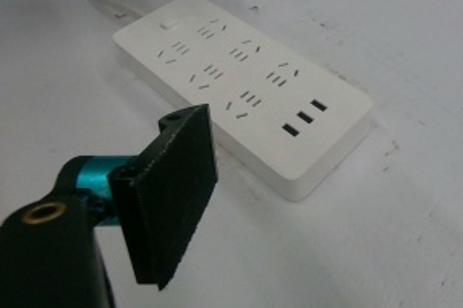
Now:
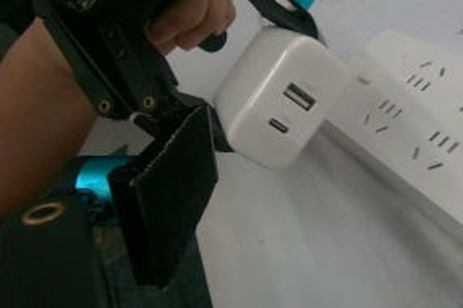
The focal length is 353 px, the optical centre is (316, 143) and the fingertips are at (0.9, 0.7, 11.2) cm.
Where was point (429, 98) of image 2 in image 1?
[212, 44]
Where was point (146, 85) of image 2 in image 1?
out of view
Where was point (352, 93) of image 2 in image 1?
[153, 34]
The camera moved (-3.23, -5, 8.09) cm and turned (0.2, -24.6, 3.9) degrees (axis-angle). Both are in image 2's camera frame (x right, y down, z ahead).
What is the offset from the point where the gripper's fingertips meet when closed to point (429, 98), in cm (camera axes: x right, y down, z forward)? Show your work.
Same point in image 1: (212, 44)
Lens distortion: small
Corrected for the turn = (212, 44) rotated by (-0.2, 24.6, -3.9) degrees = (360, 51)
Parallax in x = 360 - 429 = -69 px
Pixels from centre = 360 - 316 = 44 px
Depth = (focal length * move right - pixels from centre * move ahead) / parallax = (353 * (-3.23) - 44 * 8.09) / (-69) = (-1140.19 - 355.96) / (-69) = -1496.15 / (-69) = 21.7 cm
Right of the camera = (x - centre x) * depth / focal length = (429 - 316) * 21.7 / 353 = 6.9 cm
Down from the camera = (y - centre y) * depth / focal length = (98 - 143) * 21.7 / 353 = -2.8 cm
Offset = (right, down, depth) - fingertips = (6.9, -2.8, 21.7) - (0.9, 0.7, 11.2) = (6.0, -3.5, 10.5) cm
Would closing now pinch that exact spot? no
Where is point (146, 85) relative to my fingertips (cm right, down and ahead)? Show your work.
Same point in image 1: out of view, so can't triangulate
Depth by eye ~ 15.0 cm
Right of the camera = (x - centre x) * depth / focal length = (146 - 316) * 15.0 / 353 = -7.2 cm
Down from the camera = (y - centre y) * depth / focal length = (85 - 143) * 15.0 / 353 = -2.5 cm
Offset = (right, down, depth) - fingertips = (-7.2, -2.5, 15.0) - (0.9, 0.7, 11.2) = (-8.1, -3.2, 3.8) cm
Would closing now pinch that exact spot? no
